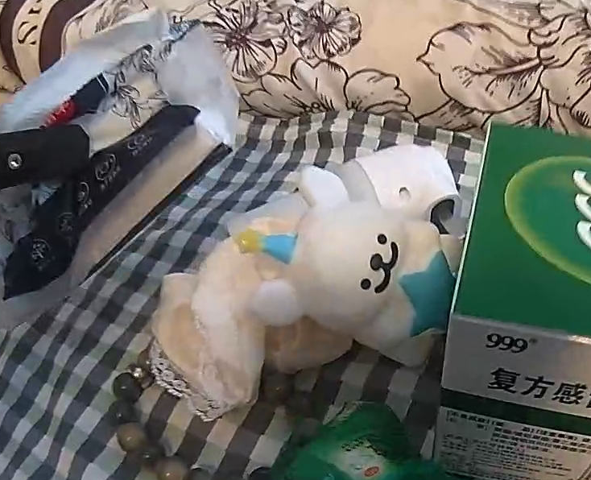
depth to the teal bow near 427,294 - 15.8 cm
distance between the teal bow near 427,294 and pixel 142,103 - 12.4 cm
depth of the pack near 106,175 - 16.9 cm
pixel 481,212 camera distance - 11.7 cm
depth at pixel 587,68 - 22.3 cm
